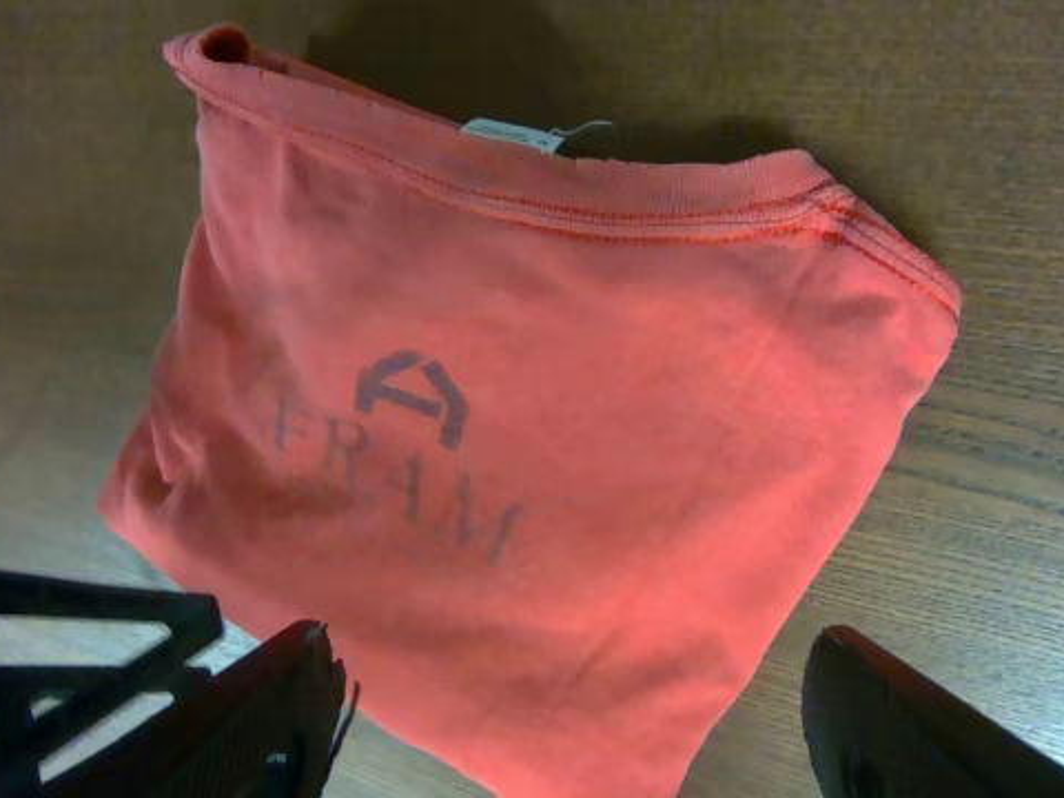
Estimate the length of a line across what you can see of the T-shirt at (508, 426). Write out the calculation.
Physical size ≈ 19.9 cm
Edges: (438, 755), (567, 157)
Size in the image = √((567 − 438)² + (755 − 157)²) = 612 px
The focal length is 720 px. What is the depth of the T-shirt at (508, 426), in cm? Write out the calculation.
Distance from the camera = focal length × physical size ÷ size in the image = 720 × 19.9 ÷ 612 = 23.4 cm
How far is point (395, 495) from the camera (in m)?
0.245
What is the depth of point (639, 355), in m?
0.205
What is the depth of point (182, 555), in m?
0.272
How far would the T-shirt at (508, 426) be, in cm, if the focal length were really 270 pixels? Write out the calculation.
Distance from the camera = focal length × physical size ÷ size in the image = 270 × 19.9 ÷ 612 = 8.8 cm
